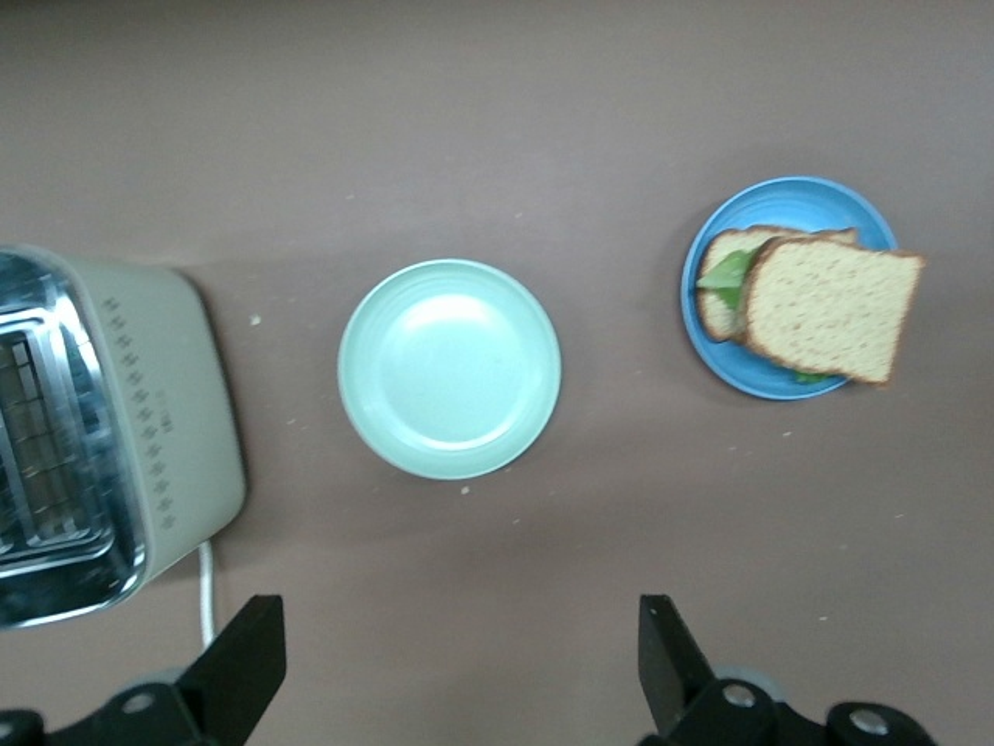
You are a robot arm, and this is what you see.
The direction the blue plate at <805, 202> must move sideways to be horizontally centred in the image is left.
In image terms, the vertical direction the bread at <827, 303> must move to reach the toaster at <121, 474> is down.
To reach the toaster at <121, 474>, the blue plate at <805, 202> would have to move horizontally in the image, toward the left.
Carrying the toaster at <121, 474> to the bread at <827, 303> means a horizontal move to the right in the frame.
